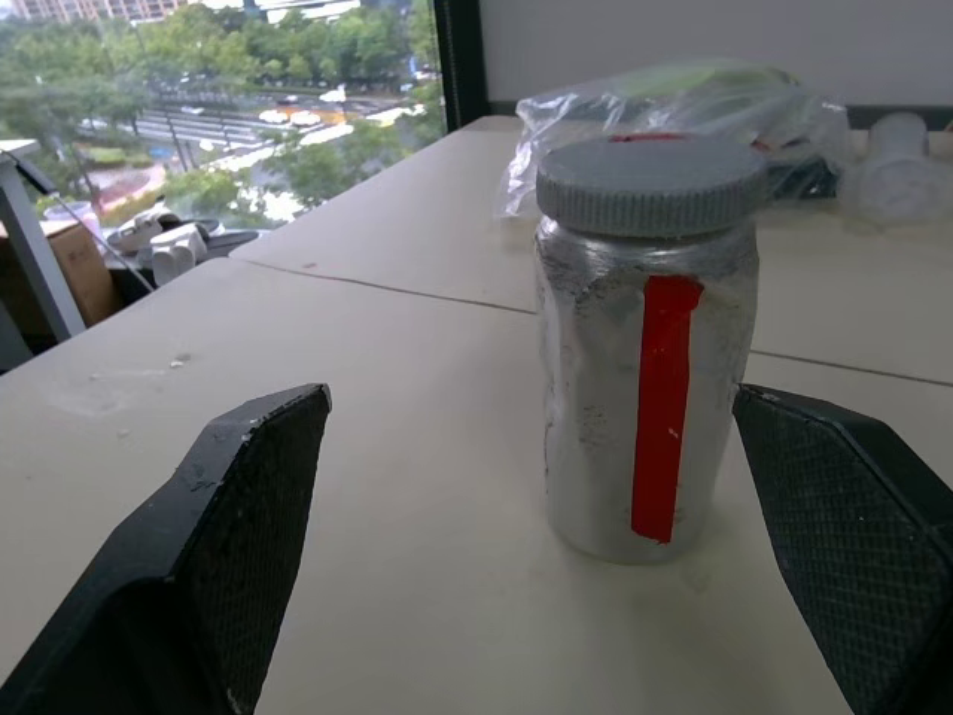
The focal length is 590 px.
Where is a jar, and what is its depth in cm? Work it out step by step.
Location: (648, 373)
Endpoints: (543, 346), (748, 351)
Size in pixels = √((748 - 543)² + (351 - 346)²) = 205 px
Physical size ≈ 3.9 cm
Distance from the camera = focal length × physical size / size in pixels = 590 × 3.9 / 205 = 11.2 cm
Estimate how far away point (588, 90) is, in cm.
37.5
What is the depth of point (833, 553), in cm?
7.0
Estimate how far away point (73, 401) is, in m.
0.23
